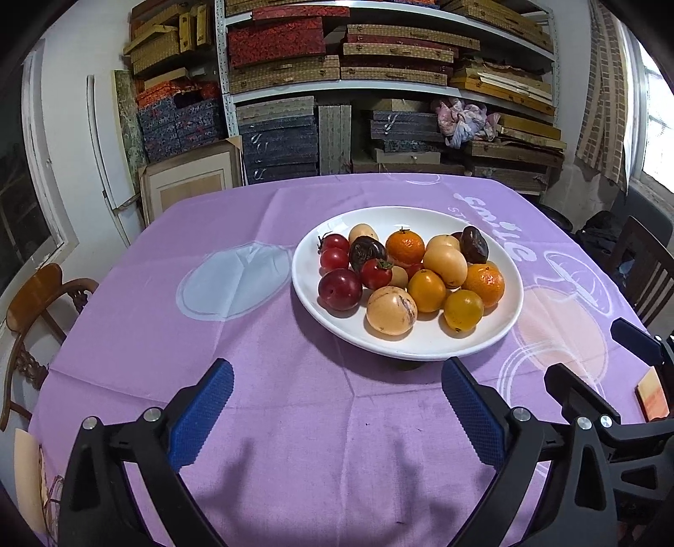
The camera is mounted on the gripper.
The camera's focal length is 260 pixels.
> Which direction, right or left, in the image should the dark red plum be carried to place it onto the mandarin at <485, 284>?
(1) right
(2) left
1
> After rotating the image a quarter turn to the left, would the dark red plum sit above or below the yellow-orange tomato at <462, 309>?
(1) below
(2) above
1
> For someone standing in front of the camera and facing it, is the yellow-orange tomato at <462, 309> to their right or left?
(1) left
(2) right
1
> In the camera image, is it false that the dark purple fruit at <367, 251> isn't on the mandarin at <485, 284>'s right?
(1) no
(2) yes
1
